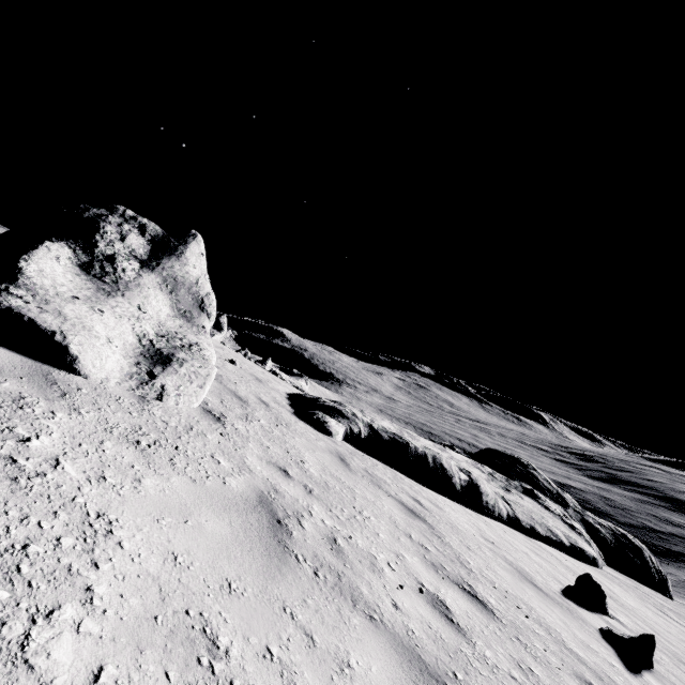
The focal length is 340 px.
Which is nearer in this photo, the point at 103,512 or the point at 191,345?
the point at 103,512

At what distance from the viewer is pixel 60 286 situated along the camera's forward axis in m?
4.40

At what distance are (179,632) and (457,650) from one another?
2.52 meters

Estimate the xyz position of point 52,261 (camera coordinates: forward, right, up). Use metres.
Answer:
(4.56, -3.85, 1.08)

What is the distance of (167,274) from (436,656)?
6401 mm

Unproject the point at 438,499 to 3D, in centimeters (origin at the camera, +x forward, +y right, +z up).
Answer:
(916, 256, -420)

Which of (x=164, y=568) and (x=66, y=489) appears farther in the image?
(x=66, y=489)

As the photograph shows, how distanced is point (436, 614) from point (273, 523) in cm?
183

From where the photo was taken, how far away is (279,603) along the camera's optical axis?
2285mm

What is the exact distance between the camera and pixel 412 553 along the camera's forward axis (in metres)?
4.46

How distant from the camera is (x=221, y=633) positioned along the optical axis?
1.83m

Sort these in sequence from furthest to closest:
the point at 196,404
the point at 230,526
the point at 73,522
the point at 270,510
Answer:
1. the point at 196,404
2. the point at 270,510
3. the point at 230,526
4. the point at 73,522

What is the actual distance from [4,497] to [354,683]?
2.24 m

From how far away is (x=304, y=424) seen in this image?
8586mm

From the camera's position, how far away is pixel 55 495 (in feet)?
6.72

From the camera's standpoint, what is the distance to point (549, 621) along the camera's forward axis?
4.96m

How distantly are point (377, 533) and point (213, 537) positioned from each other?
2586 millimetres

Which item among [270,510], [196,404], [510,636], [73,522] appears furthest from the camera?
[196,404]

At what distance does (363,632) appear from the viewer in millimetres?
2500

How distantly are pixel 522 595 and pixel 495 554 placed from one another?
1.51 meters

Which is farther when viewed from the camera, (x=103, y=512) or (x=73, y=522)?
(x=103, y=512)

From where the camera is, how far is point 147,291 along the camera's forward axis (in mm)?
5660

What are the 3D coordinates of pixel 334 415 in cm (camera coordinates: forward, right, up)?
(1012, -24, -217)
